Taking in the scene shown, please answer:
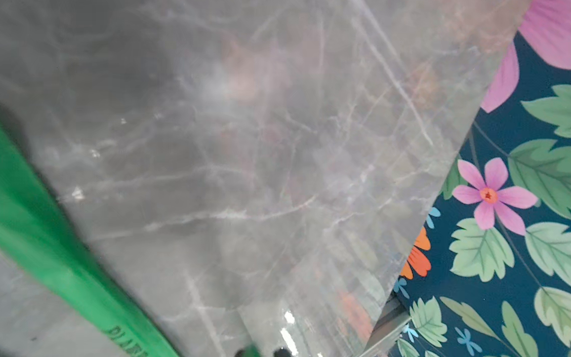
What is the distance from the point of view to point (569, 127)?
207 millimetres

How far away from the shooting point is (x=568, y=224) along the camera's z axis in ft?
0.760

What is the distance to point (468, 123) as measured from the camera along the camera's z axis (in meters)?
0.167

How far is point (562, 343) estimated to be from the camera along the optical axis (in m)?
0.271

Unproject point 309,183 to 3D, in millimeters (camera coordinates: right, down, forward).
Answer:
(8, 2, 119)

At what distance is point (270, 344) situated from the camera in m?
0.201

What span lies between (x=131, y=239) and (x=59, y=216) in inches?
0.80

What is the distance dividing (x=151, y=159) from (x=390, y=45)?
0.231ft

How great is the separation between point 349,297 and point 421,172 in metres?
0.102

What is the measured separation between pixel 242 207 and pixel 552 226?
230 mm

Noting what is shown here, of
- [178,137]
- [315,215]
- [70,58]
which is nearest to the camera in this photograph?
[70,58]

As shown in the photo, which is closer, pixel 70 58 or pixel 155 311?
pixel 70 58

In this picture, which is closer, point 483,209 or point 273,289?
point 273,289

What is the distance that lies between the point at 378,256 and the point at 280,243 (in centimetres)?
10.2

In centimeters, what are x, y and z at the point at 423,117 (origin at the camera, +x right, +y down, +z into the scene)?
(5.2, -2.2, 13.6)

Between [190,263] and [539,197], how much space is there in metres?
0.234

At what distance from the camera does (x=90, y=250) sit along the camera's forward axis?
0.258 feet

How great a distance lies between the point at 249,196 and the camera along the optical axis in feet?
0.338

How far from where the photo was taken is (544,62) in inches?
7.96

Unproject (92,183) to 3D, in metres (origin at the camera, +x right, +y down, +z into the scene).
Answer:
(-0.041, 0.001, 0.068)

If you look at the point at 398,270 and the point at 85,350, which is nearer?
the point at 85,350

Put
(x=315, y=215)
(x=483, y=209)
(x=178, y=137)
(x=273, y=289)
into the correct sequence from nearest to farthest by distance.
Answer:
(x=178, y=137) → (x=315, y=215) → (x=273, y=289) → (x=483, y=209)

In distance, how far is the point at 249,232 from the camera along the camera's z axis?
4.54 inches
